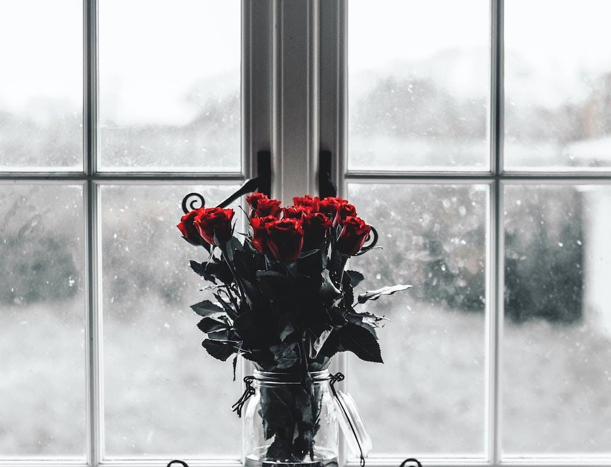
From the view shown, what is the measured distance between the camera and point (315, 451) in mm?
1118

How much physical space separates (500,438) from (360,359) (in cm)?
29

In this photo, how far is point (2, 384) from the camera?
1.27 meters

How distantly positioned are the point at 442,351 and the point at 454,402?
0.09 meters

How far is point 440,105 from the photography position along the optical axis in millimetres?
1283

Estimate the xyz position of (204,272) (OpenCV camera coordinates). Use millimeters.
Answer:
(-144, 55, 1077)

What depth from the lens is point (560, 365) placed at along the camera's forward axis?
130 cm

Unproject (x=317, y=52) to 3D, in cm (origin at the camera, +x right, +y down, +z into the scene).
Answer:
(2, -30, 124)

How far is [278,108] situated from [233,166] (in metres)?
0.12

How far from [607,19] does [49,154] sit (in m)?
0.97

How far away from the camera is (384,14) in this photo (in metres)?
1.27

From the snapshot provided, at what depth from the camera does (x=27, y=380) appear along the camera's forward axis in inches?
50.1

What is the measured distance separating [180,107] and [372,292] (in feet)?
1.50

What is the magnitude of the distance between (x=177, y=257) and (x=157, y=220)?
0.07 meters

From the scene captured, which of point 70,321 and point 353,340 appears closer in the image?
point 353,340

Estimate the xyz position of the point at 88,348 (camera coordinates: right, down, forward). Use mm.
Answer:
(-362, 191, 1254)

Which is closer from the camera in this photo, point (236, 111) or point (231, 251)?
point (231, 251)

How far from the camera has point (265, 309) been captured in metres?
1.05

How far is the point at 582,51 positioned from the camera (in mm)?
1288

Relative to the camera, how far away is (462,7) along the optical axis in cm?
128

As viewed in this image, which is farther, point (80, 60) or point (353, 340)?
point (80, 60)
